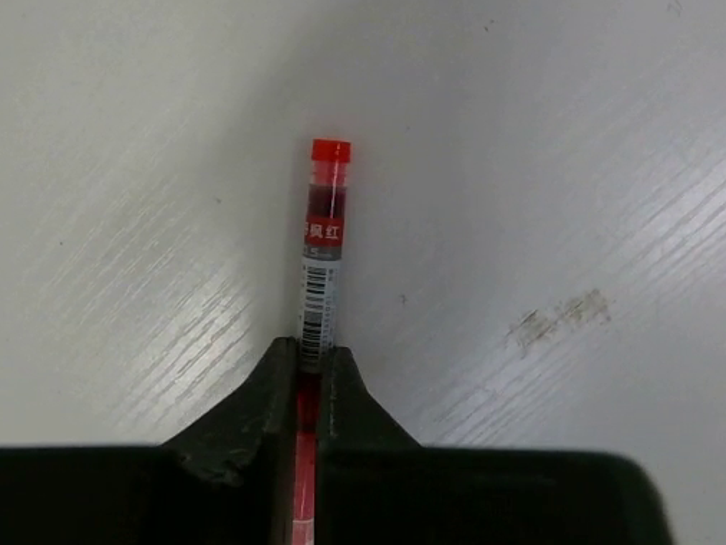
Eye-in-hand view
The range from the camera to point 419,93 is 5.4 inches.
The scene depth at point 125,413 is 6.0 inches.
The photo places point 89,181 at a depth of 5.4 inches.
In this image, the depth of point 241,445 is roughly 3.1 inches.
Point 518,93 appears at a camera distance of 5.5 inches.
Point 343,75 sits 5.3 inches from the camera.
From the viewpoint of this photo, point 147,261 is 5.7 inches away.
